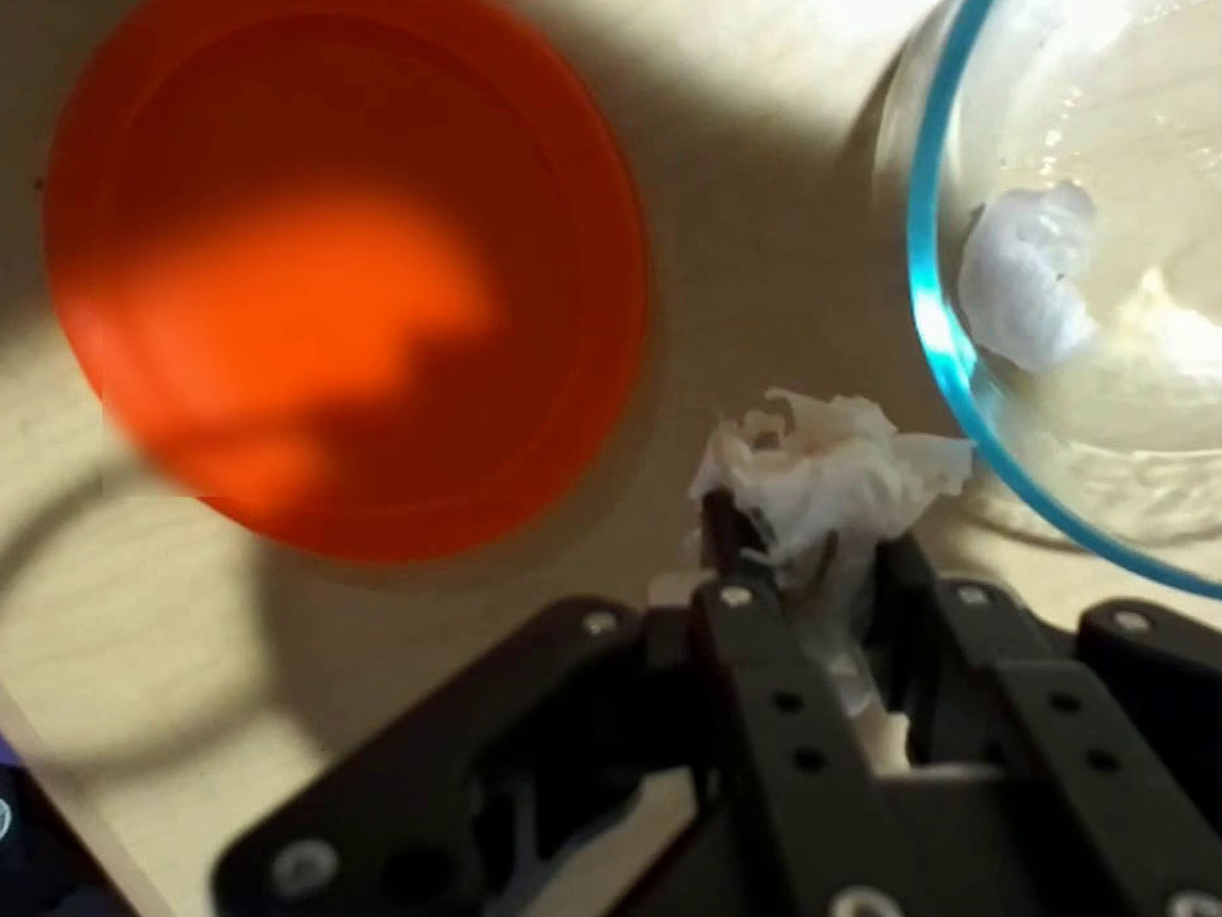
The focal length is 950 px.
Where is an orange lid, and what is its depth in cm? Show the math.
Location: (347, 231)
Endpoints: (49, 272), (645, 272)
Size in pixels = 645 − 49 = 596 px
Actual size ≈ 15.7 cm
Distance = focal length × actual size ÷ size in pixels = 950 × 15.7 ÷ 596 = 25.0 cm
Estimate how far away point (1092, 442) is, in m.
0.24
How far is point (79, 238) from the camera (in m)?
0.25
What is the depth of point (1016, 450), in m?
0.24
